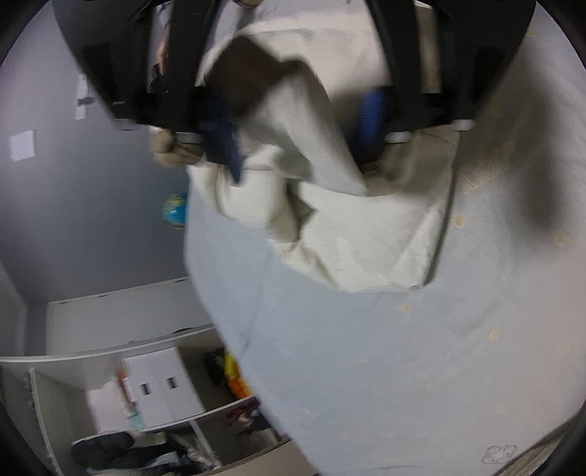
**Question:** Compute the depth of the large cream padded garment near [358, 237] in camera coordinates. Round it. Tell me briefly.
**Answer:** That's 9in.

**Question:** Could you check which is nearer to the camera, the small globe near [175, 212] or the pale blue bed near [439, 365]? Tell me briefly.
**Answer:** The pale blue bed is nearer the lens.

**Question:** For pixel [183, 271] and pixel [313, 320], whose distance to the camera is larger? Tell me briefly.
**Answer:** Looks like pixel [183, 271].

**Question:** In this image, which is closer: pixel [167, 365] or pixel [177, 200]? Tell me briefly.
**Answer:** It looks like pixel [167, 365] is nearer.

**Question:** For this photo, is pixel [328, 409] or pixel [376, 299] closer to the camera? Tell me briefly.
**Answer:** Pixel [376, 299] is the nearer one.

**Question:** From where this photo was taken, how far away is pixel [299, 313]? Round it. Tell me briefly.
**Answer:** Pixel [299, 313] sits about 15in away.

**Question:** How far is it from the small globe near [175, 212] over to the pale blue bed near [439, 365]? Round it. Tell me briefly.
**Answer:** They're about 68in apart.

